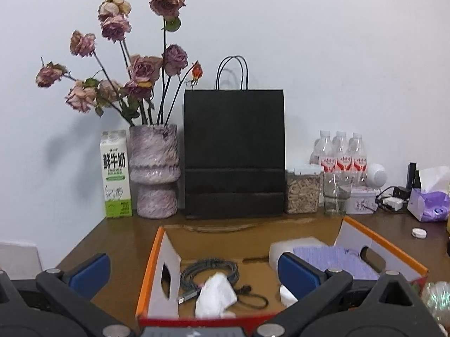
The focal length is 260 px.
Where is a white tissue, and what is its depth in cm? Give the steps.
Pixel: (217, 296)
Endpoints: (198, 295), (236, 295)
Span in the image = 236 - 198 = 38 px
True span: about 4.4 cm
Depth = focal length * true span / span in the image = 260 * 4.4 / 38 = 30.1 cm
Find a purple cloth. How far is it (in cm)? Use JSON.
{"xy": [324, 258], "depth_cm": 34.2}
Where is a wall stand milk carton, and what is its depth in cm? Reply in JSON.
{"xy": [113, 142], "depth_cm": 66.8}
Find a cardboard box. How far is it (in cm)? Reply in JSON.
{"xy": [244, 244], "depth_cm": 43.1}
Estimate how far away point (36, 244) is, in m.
0.850
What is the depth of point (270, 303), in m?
0.318
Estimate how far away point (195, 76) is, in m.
0.513
